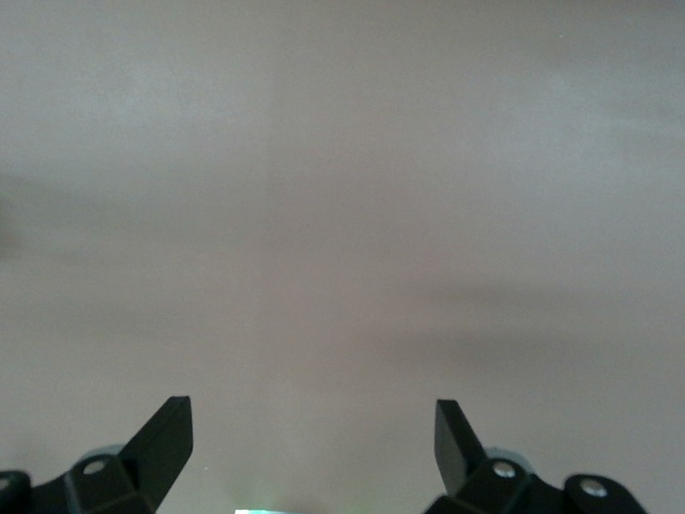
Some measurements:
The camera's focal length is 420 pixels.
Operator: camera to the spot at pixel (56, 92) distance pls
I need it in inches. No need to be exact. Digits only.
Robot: 20
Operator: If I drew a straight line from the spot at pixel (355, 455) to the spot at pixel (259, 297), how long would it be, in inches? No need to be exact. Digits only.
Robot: 11
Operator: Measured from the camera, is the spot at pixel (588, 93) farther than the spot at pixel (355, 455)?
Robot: no
